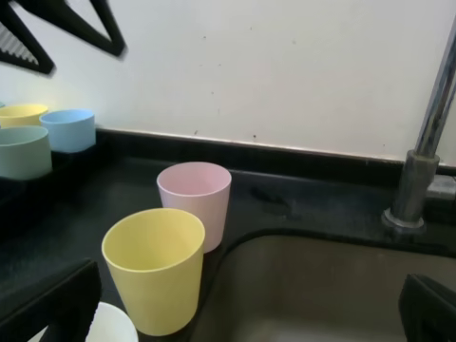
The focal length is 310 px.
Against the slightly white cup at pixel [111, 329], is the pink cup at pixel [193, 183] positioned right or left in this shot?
right
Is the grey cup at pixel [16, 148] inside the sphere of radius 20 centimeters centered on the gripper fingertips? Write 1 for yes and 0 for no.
0
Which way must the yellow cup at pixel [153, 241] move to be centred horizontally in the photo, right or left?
right
